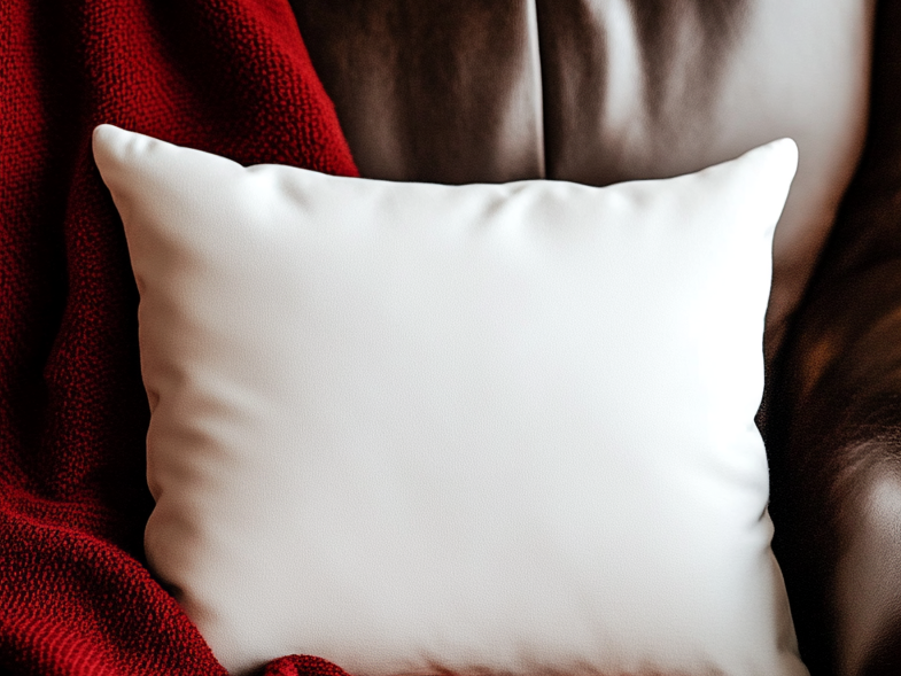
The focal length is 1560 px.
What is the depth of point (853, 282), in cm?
120.8
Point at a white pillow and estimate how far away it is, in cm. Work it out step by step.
Position in the image: (464, 418)
Edges: (140, 318), (769, 518)
Size in pixels = √((769 - 140)² + (518 - 318)²) = 660 px
True size ≈ 43.0 cm
Distance = focal length × true size / size in pixels = 1560 × 43.0 / 660 = 101.6 cm
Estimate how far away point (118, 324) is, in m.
1.14
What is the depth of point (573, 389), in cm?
99.7
